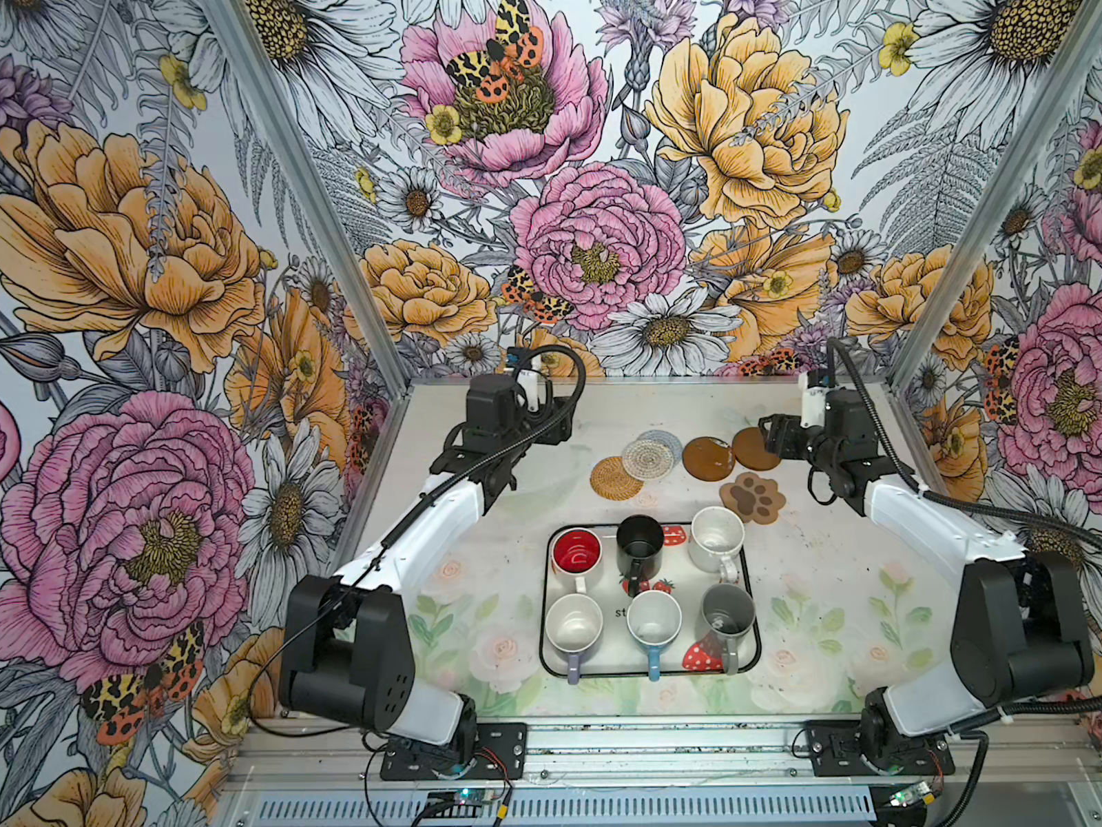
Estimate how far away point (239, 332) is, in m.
0.77
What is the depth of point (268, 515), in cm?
82.3
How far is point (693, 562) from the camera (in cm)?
92.3
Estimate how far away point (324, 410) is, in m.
0.98
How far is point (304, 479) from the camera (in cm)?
91.6
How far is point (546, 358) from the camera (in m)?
1.25
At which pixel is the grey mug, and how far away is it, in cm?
(729, 611), 84.9 cm
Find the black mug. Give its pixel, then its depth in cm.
(640, 539), 92.1 cm
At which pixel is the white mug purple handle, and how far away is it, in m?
(575, 623), 0.854 m
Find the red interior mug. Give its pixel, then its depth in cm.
(577, 551), 93.1 cm
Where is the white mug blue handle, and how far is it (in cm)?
(656, 624), 85.9 cm
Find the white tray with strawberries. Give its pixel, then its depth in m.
(607, 622), 0.877 m
